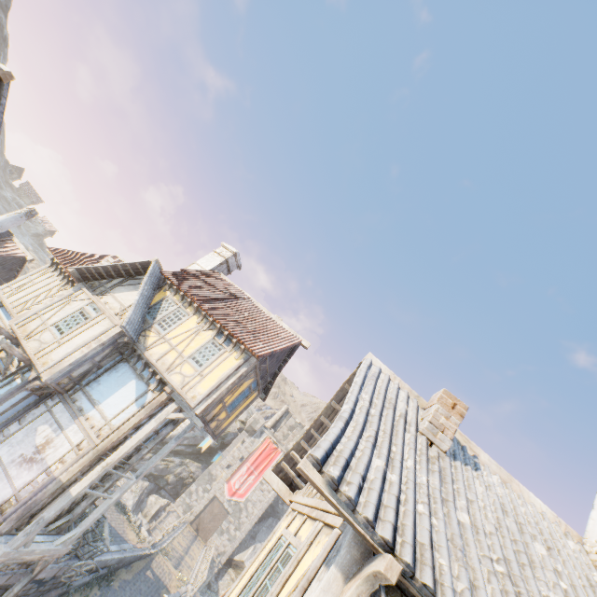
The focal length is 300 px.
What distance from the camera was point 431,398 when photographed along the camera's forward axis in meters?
6.07

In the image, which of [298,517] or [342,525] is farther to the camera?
[298,517]

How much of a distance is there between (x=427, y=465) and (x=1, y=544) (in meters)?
12.0

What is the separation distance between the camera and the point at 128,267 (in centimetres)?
1412

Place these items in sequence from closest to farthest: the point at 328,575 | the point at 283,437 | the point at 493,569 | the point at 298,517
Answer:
the point at 328,575 → the point at 493,569 → the point at 298,517 → the point at 283,437

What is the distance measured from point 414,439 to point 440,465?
574mm

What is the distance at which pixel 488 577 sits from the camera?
3.38m

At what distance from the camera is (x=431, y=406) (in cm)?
576

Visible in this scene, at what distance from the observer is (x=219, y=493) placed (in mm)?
38719

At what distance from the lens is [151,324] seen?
515 inches

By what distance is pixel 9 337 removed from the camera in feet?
38.3

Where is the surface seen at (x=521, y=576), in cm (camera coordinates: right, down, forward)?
(286, 356, 382)

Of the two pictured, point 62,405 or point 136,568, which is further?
point 136,568

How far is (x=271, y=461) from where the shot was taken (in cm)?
4166

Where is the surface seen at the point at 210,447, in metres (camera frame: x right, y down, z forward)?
(-12.51, 21.12, 42.38)

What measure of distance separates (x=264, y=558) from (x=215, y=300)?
36.5 ft

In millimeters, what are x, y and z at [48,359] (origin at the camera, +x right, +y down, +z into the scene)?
(-9470, 2319, 11328)

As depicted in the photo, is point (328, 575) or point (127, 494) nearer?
point (328, 575)

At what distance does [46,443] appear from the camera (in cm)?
1054

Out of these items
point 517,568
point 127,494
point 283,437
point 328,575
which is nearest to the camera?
point 328,575

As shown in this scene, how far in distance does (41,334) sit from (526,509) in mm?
16160

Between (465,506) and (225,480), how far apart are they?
42891 millimetres

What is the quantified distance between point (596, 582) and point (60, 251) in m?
23.3
